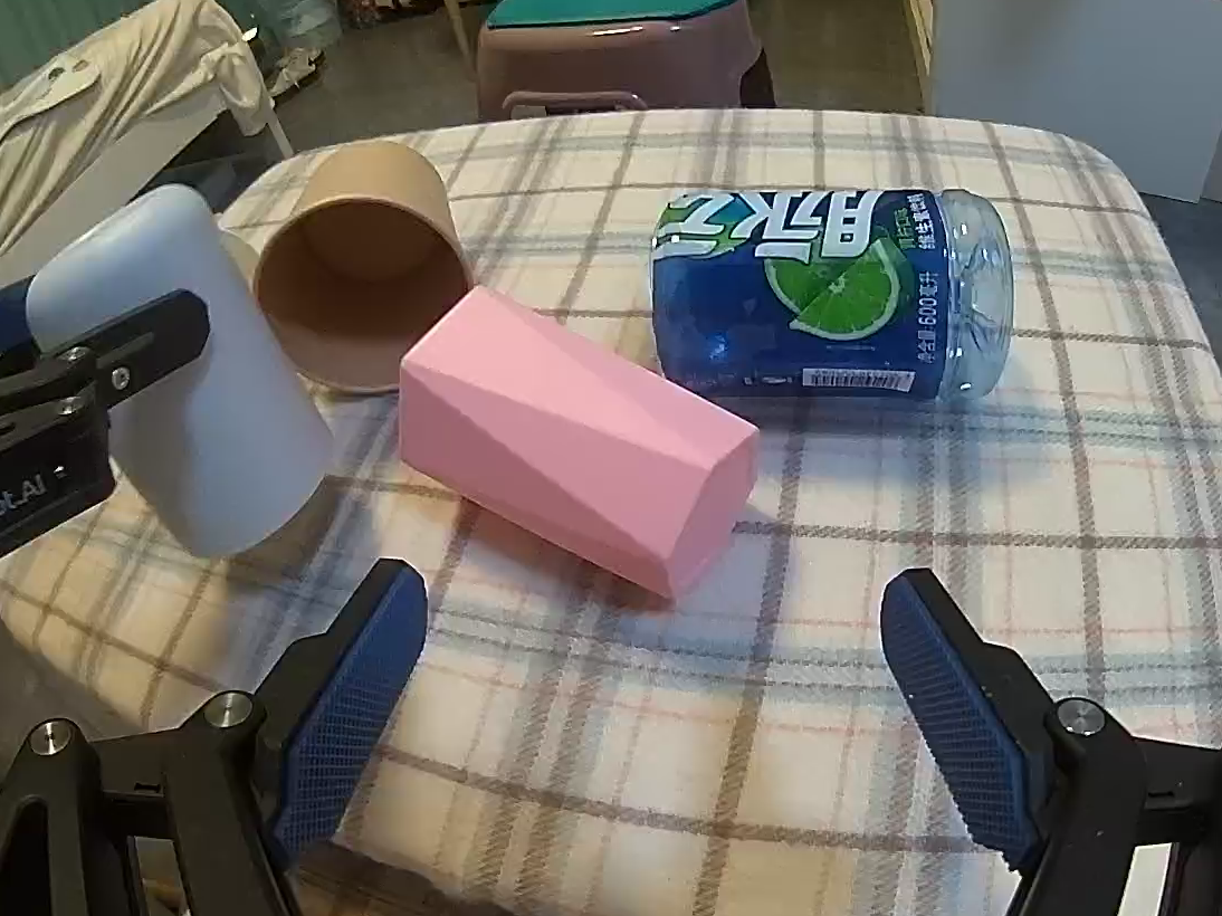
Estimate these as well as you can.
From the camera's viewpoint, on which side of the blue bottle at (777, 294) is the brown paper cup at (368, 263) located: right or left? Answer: Left.
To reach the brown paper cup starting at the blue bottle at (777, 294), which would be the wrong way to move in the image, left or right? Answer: Right.
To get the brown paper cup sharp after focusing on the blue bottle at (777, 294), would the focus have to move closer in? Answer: No.
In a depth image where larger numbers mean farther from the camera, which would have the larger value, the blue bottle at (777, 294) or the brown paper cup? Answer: The brown paper cup.
